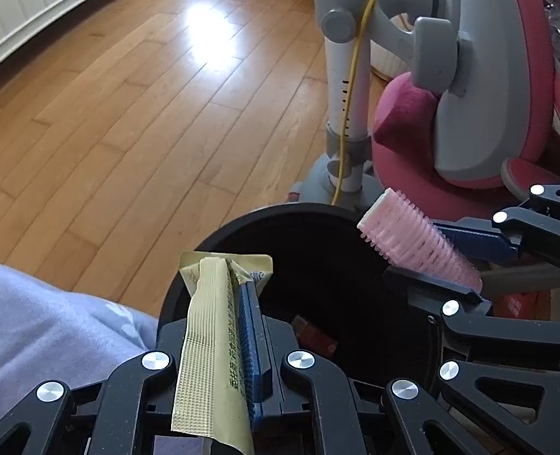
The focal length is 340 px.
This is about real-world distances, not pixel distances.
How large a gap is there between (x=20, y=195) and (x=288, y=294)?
2.784 feet

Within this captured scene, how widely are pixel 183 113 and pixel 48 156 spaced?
0.47m

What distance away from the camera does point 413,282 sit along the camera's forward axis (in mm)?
142

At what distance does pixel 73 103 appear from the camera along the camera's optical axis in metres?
0.99

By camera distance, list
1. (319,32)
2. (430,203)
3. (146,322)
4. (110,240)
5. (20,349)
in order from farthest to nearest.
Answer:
(319,32)
(110,240)
(430,203)
(146,322)
(20,349)

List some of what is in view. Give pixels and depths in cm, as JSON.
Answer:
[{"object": "pink-and-grey chair", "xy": [485, 72], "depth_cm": 28.7}, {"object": "roller", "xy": [415, 238], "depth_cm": 14.6}, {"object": "wooden plank floor", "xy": [111, 99], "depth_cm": 100.9}, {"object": "round black plastic trash bin", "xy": [295, 224], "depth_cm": 34.5}]

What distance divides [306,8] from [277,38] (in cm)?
42.7

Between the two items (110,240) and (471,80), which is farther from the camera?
(110,240)

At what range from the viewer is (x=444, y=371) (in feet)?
0.32

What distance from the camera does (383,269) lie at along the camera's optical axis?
363mm

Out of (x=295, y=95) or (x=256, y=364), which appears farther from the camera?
(x=295, y=95)

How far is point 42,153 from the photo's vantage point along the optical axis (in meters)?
0.86

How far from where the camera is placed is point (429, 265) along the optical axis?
14.4cm

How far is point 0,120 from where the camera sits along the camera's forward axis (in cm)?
92.7

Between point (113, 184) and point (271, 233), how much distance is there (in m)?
0.67

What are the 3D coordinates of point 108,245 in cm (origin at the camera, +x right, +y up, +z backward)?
(-41.5, -4.7, -74.3)

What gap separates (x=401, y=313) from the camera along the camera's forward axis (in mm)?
357

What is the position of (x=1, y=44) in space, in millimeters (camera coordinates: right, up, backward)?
(-1126, 781, -885)
